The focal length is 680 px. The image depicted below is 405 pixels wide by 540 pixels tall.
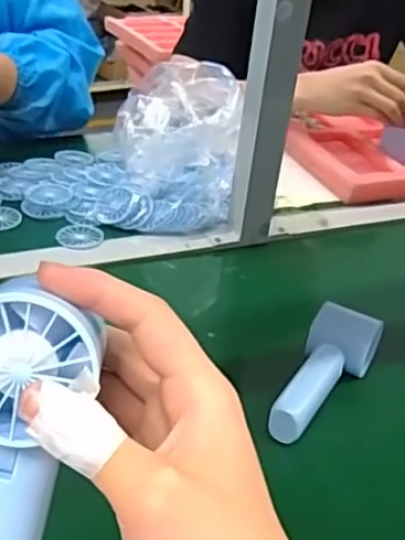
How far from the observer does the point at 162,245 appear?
777 millimetres

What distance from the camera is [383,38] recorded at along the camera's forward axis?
124.7cm

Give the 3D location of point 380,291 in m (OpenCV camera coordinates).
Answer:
(0.214, 0.027, 0.834)

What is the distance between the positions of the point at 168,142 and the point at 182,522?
64.0 centimetres

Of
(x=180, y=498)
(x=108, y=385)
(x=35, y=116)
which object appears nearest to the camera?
(x=180, y=498)

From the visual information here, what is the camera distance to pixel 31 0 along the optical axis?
0.914 meters

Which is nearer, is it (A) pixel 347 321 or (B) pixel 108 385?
(B) pixel 108 385

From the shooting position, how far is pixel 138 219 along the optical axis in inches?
30.77

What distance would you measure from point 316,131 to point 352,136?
0.185 feet

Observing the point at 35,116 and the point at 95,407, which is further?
the point at 35,116

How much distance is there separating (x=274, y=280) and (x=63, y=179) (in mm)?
289

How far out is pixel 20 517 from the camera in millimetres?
247

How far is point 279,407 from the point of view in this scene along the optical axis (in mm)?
526

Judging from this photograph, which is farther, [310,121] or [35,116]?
[310,121]

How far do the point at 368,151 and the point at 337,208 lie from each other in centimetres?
13.1

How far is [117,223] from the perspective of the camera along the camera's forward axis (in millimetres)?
780

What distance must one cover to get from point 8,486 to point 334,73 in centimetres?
80.1

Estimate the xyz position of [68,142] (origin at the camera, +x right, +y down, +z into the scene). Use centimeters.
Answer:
(-20.5, -19.4, 105.8)

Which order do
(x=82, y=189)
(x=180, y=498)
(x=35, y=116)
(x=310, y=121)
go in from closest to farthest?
(x=180, y=498)
(x=82, y=189)
(x=35, y=116)
(x=310, y=121)

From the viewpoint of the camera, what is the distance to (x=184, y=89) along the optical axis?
2.965 ft

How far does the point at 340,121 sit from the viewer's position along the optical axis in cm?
105.0

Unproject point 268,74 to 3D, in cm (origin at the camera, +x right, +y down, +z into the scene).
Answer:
(6.4, -19.0, 68.4)

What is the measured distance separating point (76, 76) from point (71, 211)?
0.241 m
